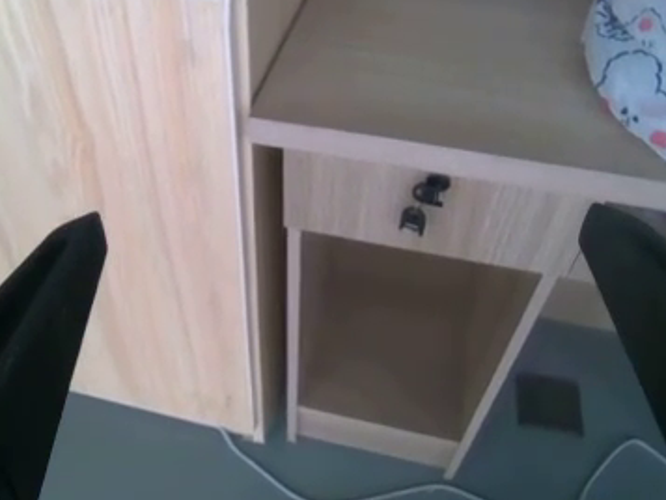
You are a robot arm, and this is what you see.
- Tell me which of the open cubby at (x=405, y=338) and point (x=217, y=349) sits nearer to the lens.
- Depth-wise, of the open cubby at (x=405, y=338) and point (x=217, y=349), the nearer is point (x=217, y=349).
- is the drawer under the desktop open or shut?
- the drawer is shut.
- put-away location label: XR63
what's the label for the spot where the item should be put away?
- the put-away label is XR63.
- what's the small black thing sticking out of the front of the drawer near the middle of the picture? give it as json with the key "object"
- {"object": "key"}
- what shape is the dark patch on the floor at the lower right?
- it's roughly square.
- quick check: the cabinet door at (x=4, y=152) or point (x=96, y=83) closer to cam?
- Weighing the cabinet door at (x=4, y=152) against point (x=96, y=83) for camera distance, the nearer is point (x=96, y=83).
